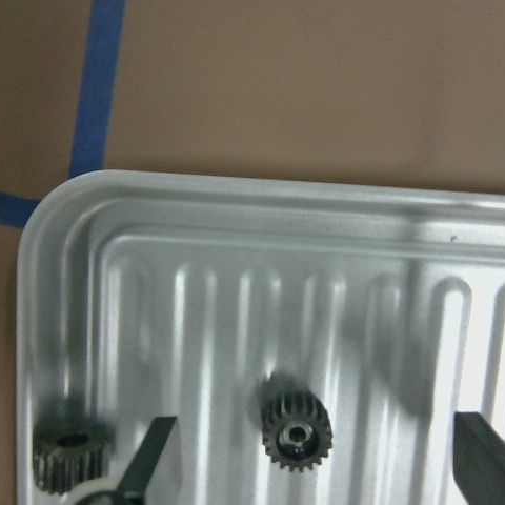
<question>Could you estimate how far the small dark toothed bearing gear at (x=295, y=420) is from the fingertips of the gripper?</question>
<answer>About 0.6 in straight-line.</answer>
